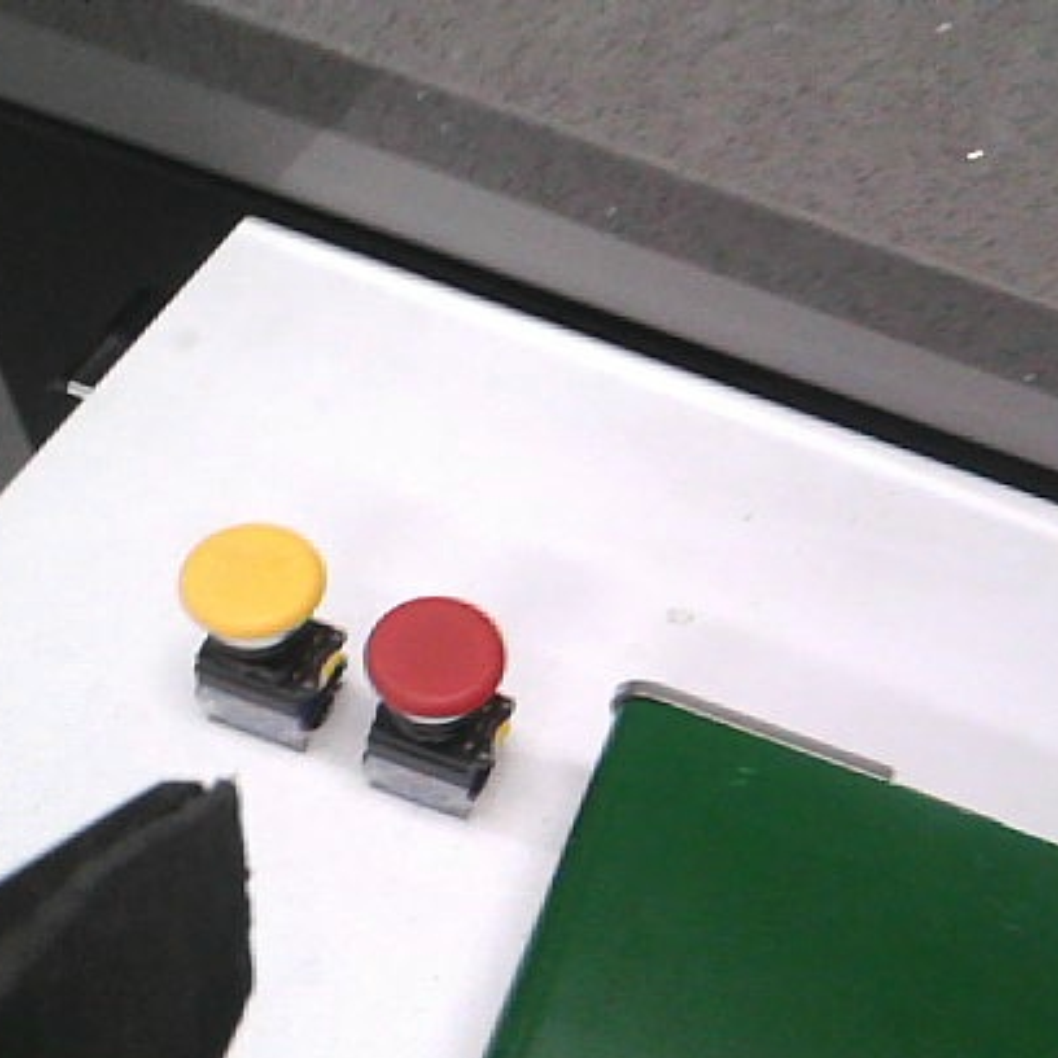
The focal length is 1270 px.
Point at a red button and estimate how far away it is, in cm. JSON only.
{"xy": [434, 654], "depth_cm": 35.1}
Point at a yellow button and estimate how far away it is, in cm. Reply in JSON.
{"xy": [255, 576], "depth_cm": 35.5}
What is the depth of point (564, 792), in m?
0.410
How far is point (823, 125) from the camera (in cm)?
48.0
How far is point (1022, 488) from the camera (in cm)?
52.6
